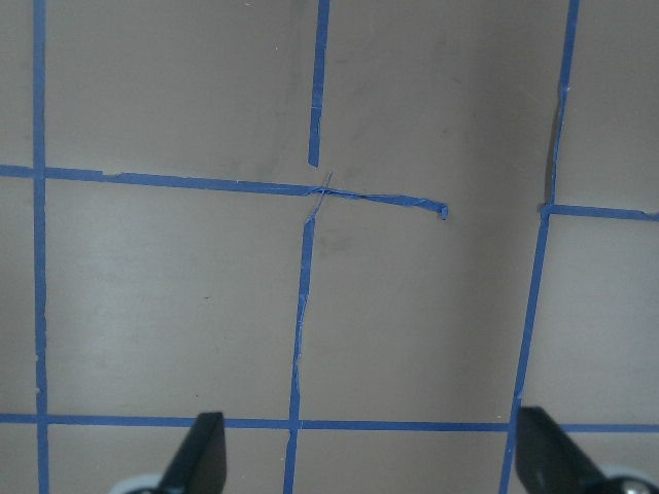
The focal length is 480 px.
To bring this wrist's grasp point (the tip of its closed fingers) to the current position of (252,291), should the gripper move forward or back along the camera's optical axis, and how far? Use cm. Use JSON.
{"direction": "forward", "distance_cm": 30.2}

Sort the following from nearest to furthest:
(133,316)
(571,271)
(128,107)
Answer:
(128,107), (133,316), (571,271)

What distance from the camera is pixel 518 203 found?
0.474m

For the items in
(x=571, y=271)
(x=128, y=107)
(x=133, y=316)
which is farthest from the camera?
(x=571, y=271)

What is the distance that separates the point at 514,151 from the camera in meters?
0.465

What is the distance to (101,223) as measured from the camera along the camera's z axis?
43.7 centimetres

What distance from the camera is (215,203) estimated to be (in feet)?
1.460

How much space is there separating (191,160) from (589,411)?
1.614ft

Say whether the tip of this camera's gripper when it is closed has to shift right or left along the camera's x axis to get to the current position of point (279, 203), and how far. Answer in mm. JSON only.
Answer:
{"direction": "left", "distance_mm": 60}

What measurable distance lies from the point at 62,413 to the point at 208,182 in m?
0.266

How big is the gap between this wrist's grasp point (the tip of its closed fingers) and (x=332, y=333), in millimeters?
318

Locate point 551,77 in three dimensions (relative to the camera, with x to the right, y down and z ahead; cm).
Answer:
(21.1, -16.4, 45.7)

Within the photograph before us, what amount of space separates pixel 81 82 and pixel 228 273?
21.0 cm

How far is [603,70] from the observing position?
461 mm

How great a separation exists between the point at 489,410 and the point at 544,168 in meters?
0.257

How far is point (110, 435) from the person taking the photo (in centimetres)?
47.1

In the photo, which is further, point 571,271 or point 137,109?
point 571,271

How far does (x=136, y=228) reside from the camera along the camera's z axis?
441mm

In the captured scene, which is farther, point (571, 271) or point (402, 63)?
point (571, 271)

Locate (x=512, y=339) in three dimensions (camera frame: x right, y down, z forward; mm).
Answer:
(189, 95, 498)

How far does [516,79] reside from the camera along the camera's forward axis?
17.87 inches

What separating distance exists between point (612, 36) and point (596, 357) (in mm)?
326

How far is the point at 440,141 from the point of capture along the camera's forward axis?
1.497 feet

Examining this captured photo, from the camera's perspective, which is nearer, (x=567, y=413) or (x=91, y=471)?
(x=91, y=471)

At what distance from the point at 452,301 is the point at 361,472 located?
20.6cm

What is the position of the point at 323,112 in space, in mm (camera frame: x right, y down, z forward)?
(-6, -125, 442)

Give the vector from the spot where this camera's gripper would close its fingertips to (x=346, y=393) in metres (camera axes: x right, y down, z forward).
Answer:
(0.004, 0.091, 0.328)
